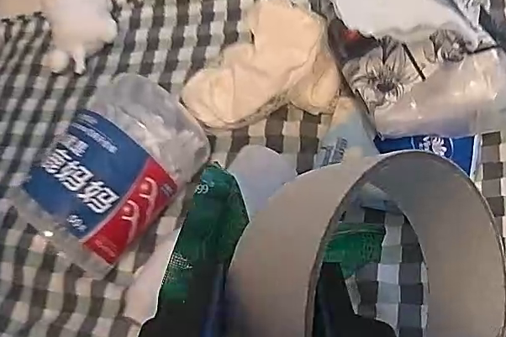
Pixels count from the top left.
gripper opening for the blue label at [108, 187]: 4.9 centimeters
